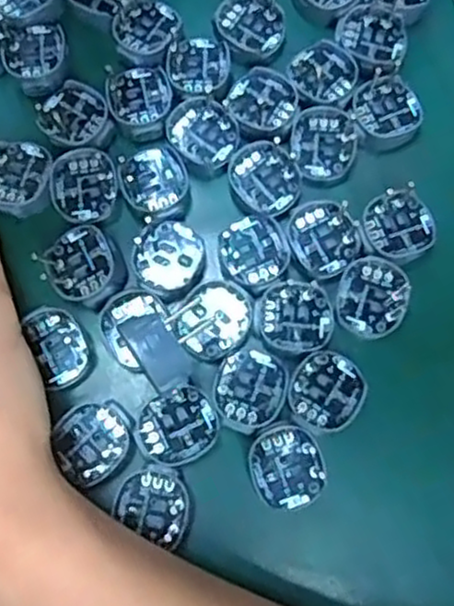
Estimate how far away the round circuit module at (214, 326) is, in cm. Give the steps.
Endpoints: (186, 350), (245, 291)
Physical span ≈ 3.0 cm
Span in pixels = √((245 − 186)² + (350 − 291)²) = 83 px
Focal length ≈ 720 px
Distance = focal length × physical span / span in pixels = 720 × 3.0 / 83 = 26.0 cm
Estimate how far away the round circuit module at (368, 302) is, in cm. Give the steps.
Endpoints: (373, 256), (373, 339)
Physical span ≈ 3.0 cm
Span in pixels = 339 − 256 = 83 px
Distance = focal length × physical span / span in pixels = 720 × 3.0 / 83 = 26.0 cm
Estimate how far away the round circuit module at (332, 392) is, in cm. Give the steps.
Endpoints: (326, 350), (326, 433)
Physical span ≈ 2.9 cm
Span in pixels = 433 − 350 = 83 px
Distance = focal length × physical span / span in pixels = 720 × 2.9 / 83 = 25.2 cm
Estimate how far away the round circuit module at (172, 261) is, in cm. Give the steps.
Endpoints: (168, 220), (168, 301)
Physical span ≈ 3.0 cm
Span in pixels = 301 − 220 = 81 px
Distance = focal length × physical span / span in pixels = 720 × 3.0 / 81 = 26.7 cm
